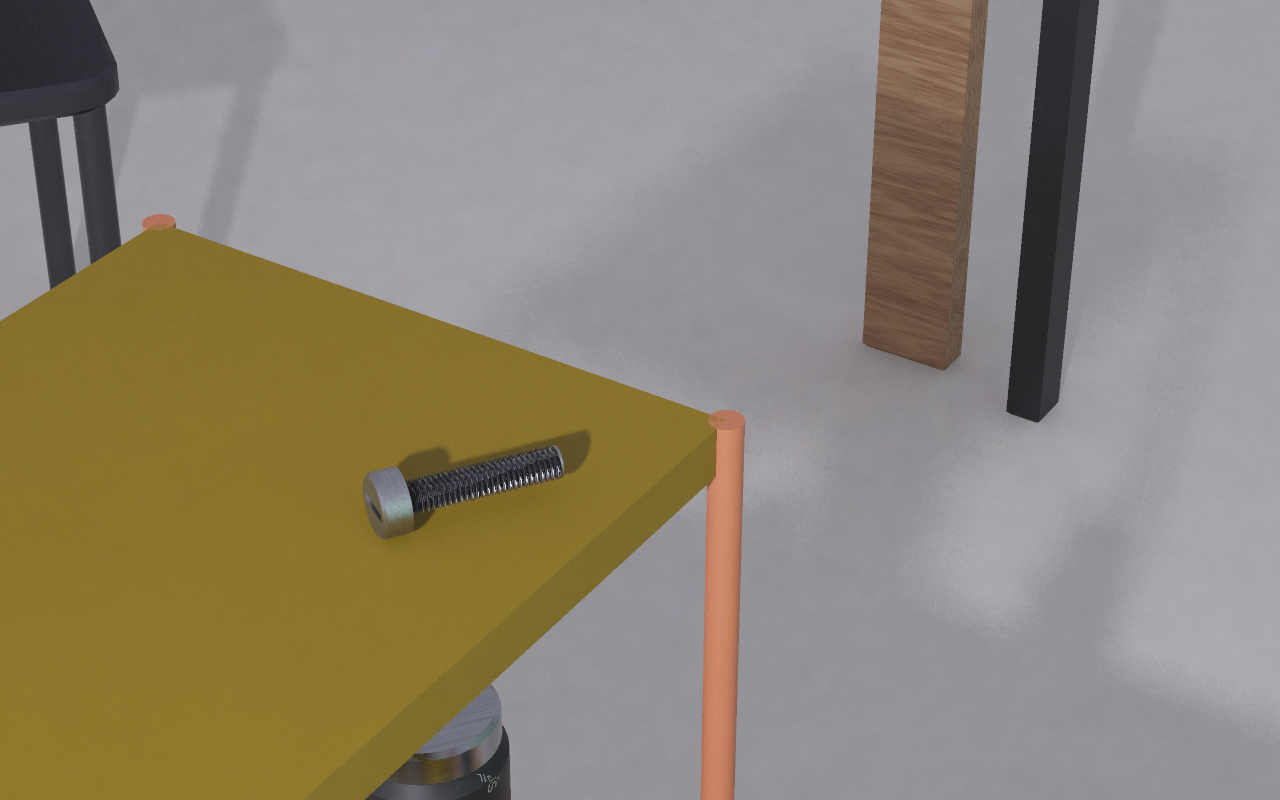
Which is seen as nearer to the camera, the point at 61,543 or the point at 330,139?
the point at 61,543

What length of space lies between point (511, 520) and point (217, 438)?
9.6cm

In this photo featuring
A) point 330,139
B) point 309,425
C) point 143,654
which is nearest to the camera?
point 143,654

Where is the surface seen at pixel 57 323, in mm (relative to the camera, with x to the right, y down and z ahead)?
(-180, -24, 855)

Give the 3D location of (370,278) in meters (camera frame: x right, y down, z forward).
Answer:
(-0.283, -0.128, 2.913)

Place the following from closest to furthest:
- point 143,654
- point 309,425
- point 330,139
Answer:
point 143,654
point 309,425
point 330,139

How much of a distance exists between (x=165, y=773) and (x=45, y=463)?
0.474 feet

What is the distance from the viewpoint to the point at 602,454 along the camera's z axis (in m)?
0.80

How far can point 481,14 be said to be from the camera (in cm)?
345.7

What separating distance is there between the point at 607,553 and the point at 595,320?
2.08 meters

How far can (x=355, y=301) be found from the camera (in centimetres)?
86.6

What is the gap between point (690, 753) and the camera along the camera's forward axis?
2.27m

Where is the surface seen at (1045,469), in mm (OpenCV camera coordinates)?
(383, 66, 2619)

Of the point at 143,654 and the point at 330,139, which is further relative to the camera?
the point at 330,139

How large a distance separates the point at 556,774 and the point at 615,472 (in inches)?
58.66

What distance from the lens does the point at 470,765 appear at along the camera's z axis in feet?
3.30

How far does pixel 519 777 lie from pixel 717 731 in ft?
4.59

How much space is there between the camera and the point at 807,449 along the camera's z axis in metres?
2.65

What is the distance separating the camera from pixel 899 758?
226.7 cm

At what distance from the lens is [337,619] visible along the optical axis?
2.395 ft

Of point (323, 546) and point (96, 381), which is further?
point (96, 381)

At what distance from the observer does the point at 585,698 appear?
233.1 centimetres

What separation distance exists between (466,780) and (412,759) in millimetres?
25
